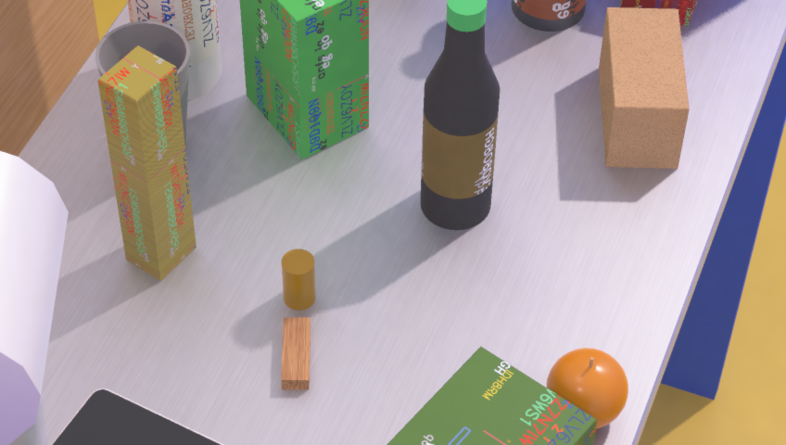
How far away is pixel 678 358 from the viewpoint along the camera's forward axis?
230.9 centimetres

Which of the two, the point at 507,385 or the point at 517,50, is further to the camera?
the point at 517,50

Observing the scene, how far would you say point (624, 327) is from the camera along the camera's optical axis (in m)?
1.472

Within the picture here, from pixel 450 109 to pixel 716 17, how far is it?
39.1 centimetres

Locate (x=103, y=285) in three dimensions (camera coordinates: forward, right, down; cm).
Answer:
(149.5, -23.6, 5.1)

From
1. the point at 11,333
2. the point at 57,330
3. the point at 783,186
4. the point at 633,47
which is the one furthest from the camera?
the point at 783,186

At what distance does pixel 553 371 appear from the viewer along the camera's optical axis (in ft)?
4.558

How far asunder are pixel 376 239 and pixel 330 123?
0.116 metres

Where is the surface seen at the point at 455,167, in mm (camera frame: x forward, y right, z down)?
(1477, 50, -44)

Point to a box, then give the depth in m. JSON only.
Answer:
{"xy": [148, 160], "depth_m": 1.391}

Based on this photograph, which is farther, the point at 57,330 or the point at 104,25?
the point at 104,25

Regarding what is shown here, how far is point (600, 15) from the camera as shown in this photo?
170.8 centimetres

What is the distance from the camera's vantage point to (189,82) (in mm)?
1616

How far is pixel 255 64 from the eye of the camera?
1.581 metres

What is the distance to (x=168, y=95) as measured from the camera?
1.371 metres

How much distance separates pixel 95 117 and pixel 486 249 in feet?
1.215

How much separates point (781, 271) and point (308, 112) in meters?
1.120

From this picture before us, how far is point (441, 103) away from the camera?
4.697 ft

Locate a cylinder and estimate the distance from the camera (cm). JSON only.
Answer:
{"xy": [298, 279], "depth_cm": 145.0}
